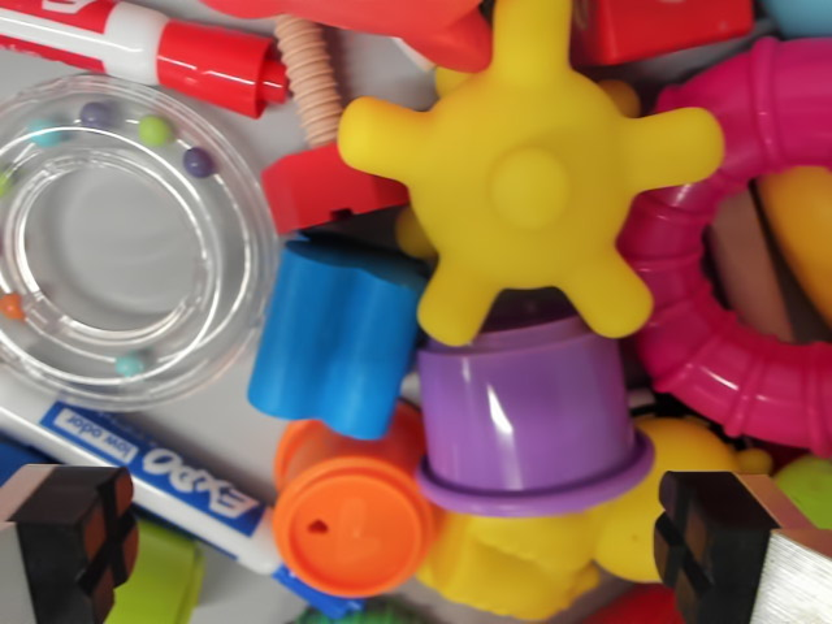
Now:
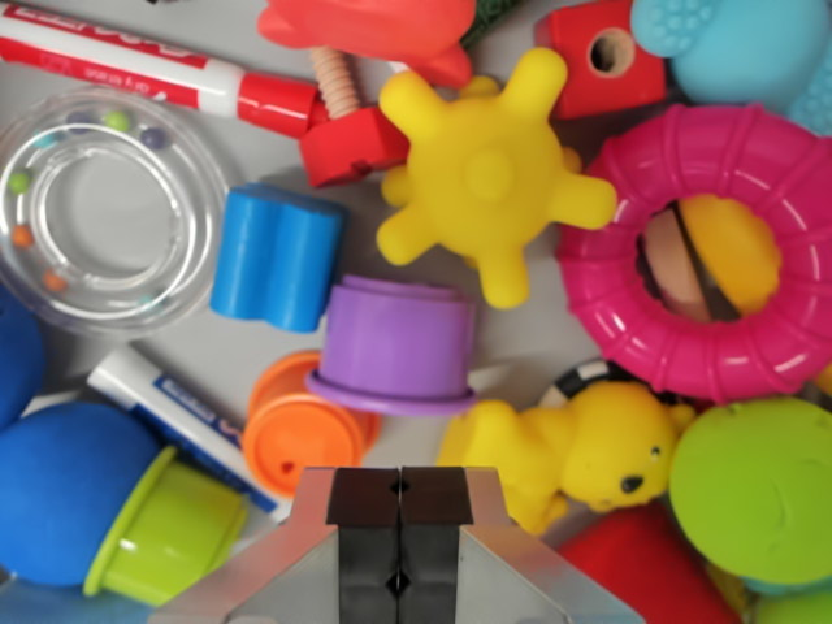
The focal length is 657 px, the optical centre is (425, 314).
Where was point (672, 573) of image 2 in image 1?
out of view
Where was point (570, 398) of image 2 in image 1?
hidden
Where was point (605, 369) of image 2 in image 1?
[650, 402]
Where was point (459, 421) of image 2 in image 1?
hidden
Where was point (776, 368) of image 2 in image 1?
out of view
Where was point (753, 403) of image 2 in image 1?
out of view
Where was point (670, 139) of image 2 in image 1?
[764, 87]
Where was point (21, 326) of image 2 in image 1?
out of view
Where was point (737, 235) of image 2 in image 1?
out of view
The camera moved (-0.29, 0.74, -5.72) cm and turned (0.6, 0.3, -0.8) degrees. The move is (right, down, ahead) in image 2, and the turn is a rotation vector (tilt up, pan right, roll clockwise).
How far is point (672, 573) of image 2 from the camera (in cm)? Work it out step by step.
Match in image 1: out of view, so can't triangulate
Depth: about 24.3 cm
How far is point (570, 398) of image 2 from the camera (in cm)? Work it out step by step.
Match in image 1: hidden, so can't triangulate
Depth: about 24.8 cm
